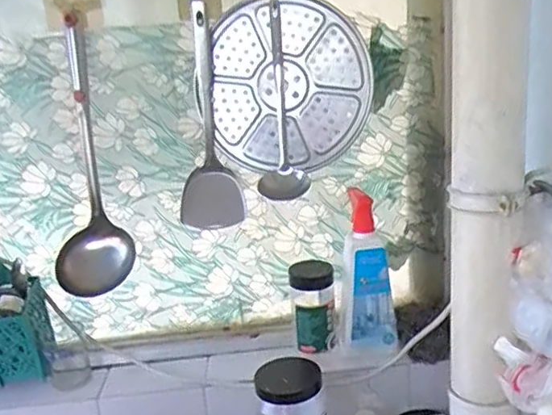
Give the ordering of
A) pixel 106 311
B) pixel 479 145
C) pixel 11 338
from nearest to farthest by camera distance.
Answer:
pixel 479 145 < pixel 11 338 < pixel 106 311

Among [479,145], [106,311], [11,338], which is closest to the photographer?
[479,145]

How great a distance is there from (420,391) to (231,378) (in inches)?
10.80

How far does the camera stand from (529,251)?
578 mm

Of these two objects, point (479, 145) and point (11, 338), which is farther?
point (11, 338)

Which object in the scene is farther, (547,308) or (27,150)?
(27,150)

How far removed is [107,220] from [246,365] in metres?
0.291

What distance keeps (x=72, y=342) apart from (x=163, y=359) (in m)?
0.136

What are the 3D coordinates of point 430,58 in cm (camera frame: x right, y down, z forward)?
(22.4, -21.5, 79.3)

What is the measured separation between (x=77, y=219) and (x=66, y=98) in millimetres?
173

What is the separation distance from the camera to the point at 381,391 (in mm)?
796

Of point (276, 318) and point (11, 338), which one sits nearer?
point (11, 338)

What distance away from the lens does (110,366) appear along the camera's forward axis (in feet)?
2.754

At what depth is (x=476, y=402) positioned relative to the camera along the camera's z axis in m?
0.640

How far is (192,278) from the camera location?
33.25 inches

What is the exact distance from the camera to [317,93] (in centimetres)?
77.2

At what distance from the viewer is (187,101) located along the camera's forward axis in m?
0.792

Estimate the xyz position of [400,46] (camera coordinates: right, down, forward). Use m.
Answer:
(0.180, -0.232, 0.791)

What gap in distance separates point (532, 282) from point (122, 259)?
1.660 ft

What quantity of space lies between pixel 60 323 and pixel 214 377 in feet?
0.855

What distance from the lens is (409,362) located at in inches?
31.50

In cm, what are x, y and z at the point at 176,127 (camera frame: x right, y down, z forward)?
(-14.2, -11.5, 79.8)

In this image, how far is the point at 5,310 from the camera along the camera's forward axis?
728 millimetres
